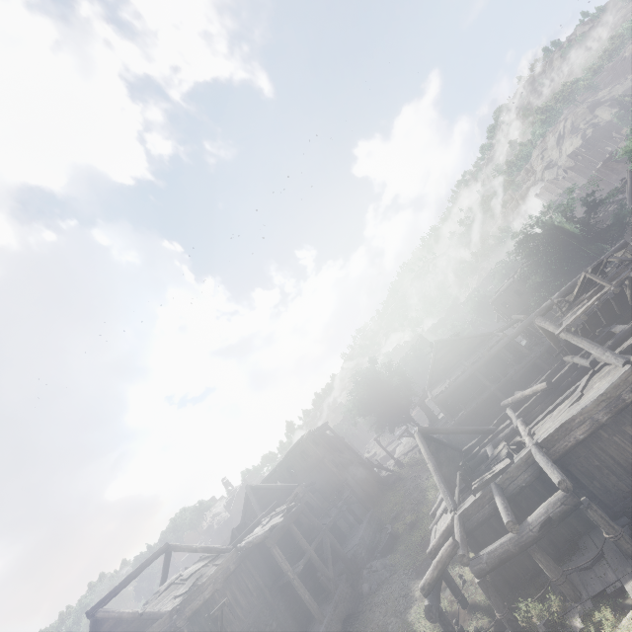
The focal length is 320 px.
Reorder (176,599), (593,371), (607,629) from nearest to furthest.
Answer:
(607,629) < (593,371) < (176,599)

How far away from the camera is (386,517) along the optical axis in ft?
88.1

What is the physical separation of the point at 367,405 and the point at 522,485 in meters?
30.1

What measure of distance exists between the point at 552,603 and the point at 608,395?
727 cm

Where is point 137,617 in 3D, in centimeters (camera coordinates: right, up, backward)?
(-877, -1485, -1555)

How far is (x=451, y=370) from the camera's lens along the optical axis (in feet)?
103

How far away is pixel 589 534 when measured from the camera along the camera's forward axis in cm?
1146

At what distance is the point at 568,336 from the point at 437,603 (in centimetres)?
1246

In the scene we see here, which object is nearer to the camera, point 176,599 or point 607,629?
point 607,629

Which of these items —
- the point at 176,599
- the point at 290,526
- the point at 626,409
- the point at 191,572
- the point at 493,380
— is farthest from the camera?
the point at 493,380

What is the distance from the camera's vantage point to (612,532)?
9.64 metres

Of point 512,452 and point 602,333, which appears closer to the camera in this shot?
point 512,452

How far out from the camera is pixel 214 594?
1664 cm

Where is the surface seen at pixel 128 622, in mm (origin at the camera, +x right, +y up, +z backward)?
(-9387, -15381, -15852)

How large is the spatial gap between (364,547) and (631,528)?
16.7m

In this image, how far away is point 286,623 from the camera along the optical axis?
1781cm

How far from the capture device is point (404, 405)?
41.0 metres

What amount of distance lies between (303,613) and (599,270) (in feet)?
81.1

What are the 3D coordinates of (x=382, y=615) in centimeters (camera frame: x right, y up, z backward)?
(348, -1565, -1650)

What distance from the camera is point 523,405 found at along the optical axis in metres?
20.3

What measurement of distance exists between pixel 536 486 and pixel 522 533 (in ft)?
8.10

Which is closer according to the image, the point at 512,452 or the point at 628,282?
the point at 512,452

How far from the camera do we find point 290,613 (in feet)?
60.6
